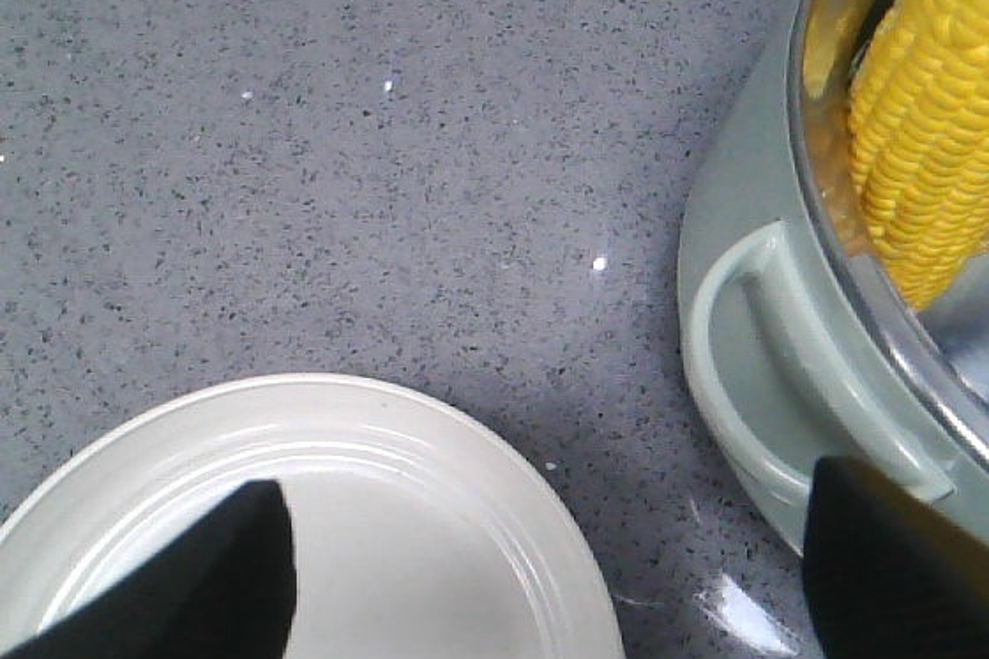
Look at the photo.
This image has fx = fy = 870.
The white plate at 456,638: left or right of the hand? left
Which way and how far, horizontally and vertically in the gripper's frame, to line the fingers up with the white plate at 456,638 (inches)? 1.0 left, 4.9 down
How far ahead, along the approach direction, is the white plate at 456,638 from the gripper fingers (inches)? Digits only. 4.6
